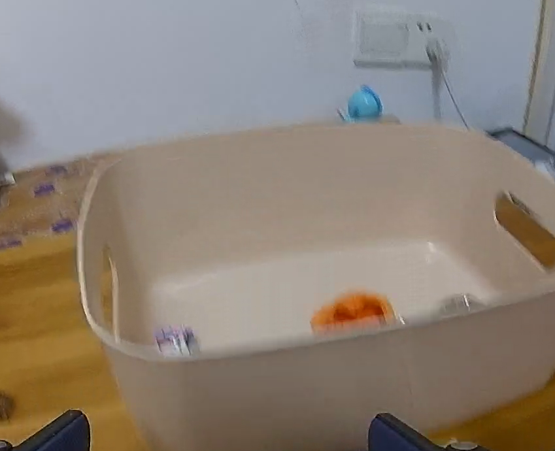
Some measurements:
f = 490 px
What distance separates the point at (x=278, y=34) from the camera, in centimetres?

Close to 62.6 centimetres.

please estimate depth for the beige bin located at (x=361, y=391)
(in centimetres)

20.3 centimetres.

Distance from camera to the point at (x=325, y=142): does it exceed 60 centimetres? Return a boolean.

false

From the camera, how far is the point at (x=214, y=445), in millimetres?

It's 205 millimetres away.

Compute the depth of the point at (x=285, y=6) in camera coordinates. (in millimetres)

It's roughly 609 millimetres from the lens.

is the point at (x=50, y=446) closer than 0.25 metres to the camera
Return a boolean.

true

